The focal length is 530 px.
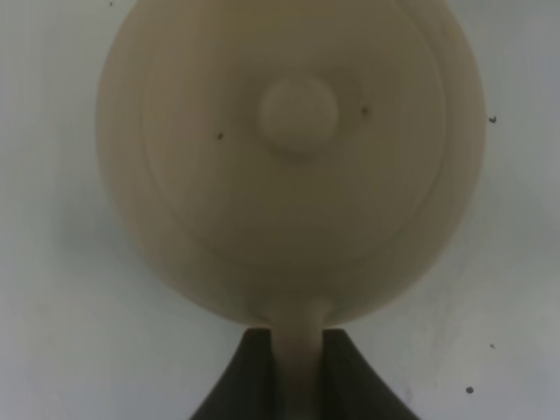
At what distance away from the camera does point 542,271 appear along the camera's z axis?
159 millimetres

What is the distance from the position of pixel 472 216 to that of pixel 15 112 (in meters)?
0.15

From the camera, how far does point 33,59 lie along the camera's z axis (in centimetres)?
17.1

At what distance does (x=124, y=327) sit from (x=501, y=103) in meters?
0.14

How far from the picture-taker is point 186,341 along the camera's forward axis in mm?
174

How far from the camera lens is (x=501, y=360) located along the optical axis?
16.3cm

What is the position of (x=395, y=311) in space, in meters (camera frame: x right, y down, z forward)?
(0.036, 0.032, 0.164)

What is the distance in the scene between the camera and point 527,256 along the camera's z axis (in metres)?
0.16

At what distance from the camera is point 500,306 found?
16.1 cm

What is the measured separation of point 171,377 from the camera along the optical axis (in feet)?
0.58

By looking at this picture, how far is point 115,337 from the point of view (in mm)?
178

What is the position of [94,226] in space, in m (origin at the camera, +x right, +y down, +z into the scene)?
(-0.060, 0.006, 0.174)

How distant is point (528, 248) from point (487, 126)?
0.125ft

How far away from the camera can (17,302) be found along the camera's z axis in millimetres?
181

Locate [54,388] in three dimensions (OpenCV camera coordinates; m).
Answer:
(-0.076, 0.061, 0.183)

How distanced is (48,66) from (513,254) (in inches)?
6.09

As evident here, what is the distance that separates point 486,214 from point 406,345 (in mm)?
47

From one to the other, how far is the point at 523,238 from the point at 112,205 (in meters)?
0.13
